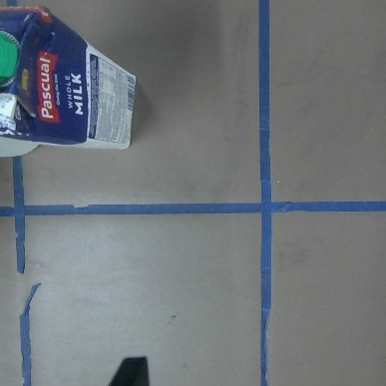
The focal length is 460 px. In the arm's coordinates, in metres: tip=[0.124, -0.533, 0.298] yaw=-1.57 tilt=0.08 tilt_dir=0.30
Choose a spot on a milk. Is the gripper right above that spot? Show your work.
Milk: at (41, 93)
Going straight down, the gripper lands at: (273, 250)
Offset right in the image ~ -0.142 m
Offset up in the image ~ 0.122 m
Image right, in the arm's axes = (cos(yaw), sin(yaw)) = (cos(-1.57), sin(-1.57)) = (0.001, -1.000)
Image up, in the arm's axes = (-sin(yaw), cos(yaw)) = (1.000, 0.001)
Move = offset right * image right + offset up * image up = -0.142 * (0.001, -1.000) + 0.122 * (1.000, 0.001) = (0.122, 0.142) m
New position = tip + move = (0.124, -0.533) + (0.122, 0.142) = (0.246, -0.391) m
Length of the move = sqrt(0.122**2 + 0.142**2) = 0.187 m
Lined up (within 0.02 m)? 0.187 >= 0.02, so no
